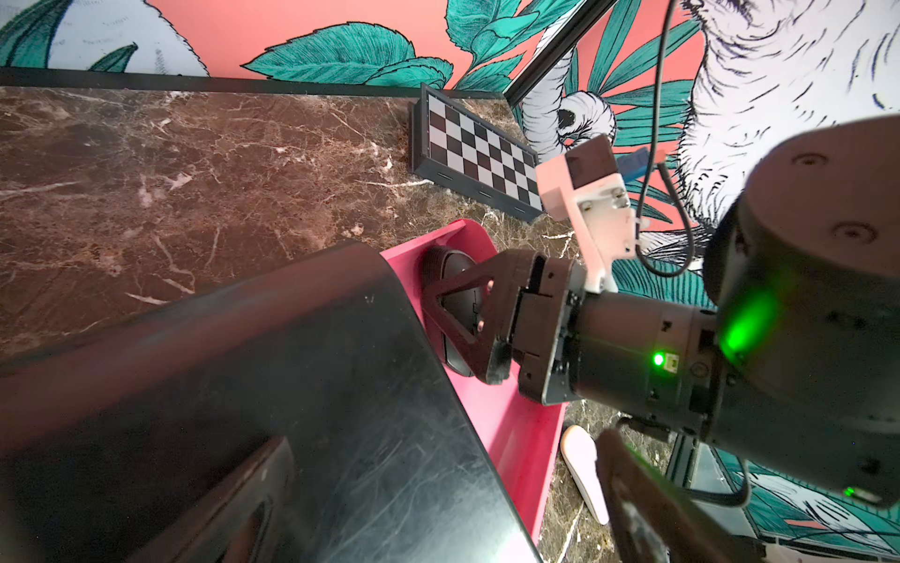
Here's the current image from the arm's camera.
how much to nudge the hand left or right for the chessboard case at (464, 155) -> My estimate is 0.03 m right.
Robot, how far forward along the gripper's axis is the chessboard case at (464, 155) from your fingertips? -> Estimated 0.42 m.
